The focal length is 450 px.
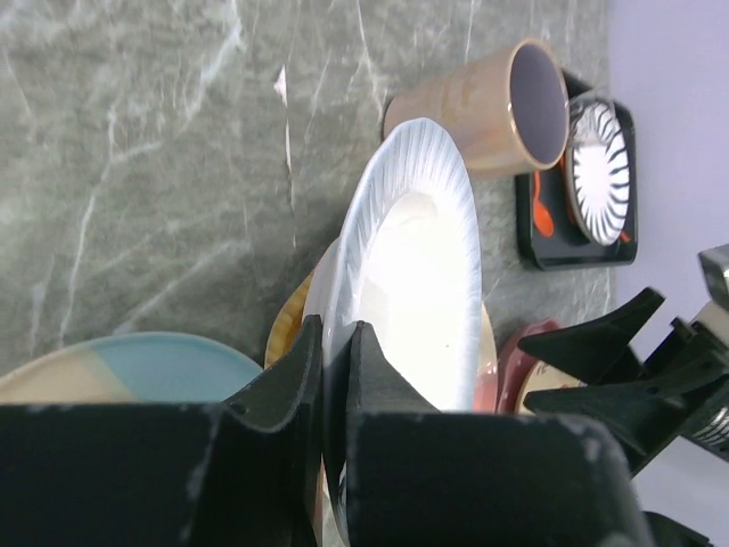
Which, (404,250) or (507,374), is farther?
(507,374)

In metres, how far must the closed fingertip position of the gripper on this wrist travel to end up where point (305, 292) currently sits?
0.138

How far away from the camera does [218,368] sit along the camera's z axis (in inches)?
10.21

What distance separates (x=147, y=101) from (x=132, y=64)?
20mm

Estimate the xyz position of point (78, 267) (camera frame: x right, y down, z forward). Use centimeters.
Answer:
(-14.4, -0.5, 22.3)

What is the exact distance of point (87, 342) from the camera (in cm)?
21.5

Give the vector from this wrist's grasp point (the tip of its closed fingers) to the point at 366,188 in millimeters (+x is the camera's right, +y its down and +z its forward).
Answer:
(7, -44, -15)

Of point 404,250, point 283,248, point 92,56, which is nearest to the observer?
point 404,250

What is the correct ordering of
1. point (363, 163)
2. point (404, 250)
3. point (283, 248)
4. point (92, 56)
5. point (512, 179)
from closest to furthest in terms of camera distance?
point (404, 250)
point (92, 56)
point (283, 248)
point (363, 163)
point (512, 179)

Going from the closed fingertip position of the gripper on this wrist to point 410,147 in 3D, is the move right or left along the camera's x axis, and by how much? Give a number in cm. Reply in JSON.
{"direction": "right", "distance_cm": 2.4}

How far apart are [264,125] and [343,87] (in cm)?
8.0

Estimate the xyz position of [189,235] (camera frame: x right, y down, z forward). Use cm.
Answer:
(-10.1, -2.4, 26.0)

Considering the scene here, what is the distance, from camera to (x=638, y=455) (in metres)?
0.293

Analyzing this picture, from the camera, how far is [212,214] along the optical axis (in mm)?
269

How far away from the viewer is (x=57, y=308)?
0.711 feet

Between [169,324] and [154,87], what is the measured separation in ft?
0.436

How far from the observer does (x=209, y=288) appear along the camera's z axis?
0.878 ft

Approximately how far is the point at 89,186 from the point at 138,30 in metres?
0.092

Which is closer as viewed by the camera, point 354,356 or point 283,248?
point 354,356

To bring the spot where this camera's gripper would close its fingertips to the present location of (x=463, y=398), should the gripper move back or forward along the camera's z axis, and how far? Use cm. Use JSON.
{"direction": "forward", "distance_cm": 9.5}

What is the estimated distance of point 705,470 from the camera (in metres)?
0.688

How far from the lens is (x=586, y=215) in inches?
23.65

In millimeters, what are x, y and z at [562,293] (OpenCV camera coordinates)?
(260, 22, 579)

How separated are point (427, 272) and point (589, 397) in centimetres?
16.5

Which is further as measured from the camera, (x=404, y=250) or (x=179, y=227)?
(x=179, y=227)

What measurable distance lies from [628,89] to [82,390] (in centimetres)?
82.8

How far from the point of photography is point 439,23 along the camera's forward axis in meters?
0.413
